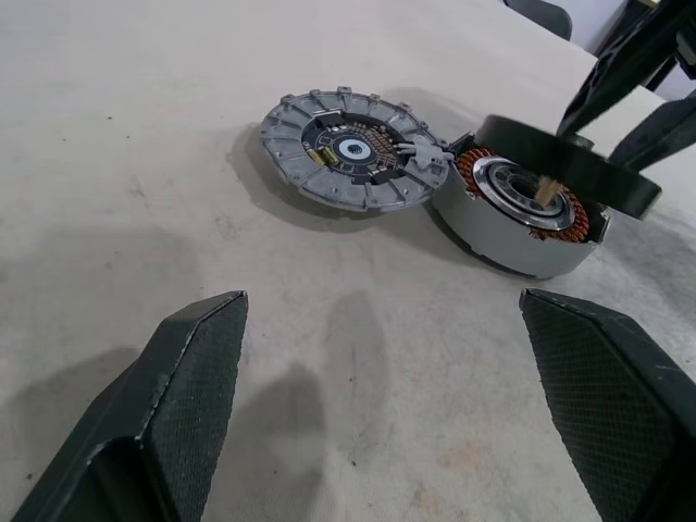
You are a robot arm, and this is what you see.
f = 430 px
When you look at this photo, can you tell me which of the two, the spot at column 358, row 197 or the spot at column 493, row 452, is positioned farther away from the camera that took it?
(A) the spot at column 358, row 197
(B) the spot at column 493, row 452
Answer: A
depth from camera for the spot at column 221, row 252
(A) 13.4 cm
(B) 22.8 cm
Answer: A
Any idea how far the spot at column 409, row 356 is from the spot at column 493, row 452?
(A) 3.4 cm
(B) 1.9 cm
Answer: A
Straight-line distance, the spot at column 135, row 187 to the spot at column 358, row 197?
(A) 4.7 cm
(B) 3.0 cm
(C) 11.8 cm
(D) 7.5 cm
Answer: D
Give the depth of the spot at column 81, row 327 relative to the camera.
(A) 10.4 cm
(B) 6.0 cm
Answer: A
